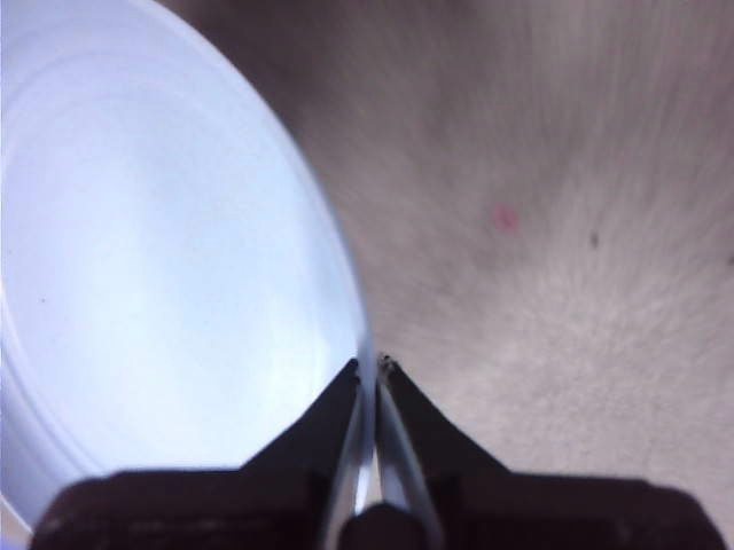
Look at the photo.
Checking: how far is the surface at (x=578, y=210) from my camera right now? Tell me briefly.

About 21.8 centimeters.

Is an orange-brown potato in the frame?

no

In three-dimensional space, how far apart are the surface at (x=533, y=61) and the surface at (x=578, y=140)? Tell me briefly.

Around 3.7 centimeters.

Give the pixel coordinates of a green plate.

I don't see a green plate.

